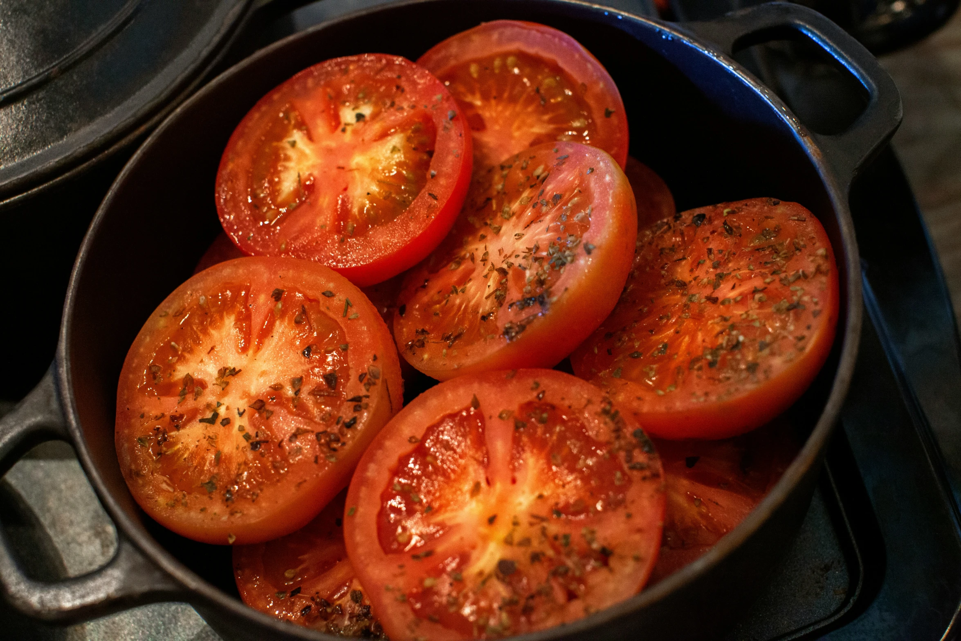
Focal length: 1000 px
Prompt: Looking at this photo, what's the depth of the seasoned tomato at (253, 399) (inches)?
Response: 10.1

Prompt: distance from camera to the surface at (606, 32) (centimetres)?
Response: 29.4

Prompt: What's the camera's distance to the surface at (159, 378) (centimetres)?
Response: 26.4

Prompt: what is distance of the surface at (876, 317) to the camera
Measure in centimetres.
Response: 30.2

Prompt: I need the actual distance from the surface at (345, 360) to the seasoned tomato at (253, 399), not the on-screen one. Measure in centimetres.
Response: 2.6

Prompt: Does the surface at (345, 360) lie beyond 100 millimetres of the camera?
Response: yep

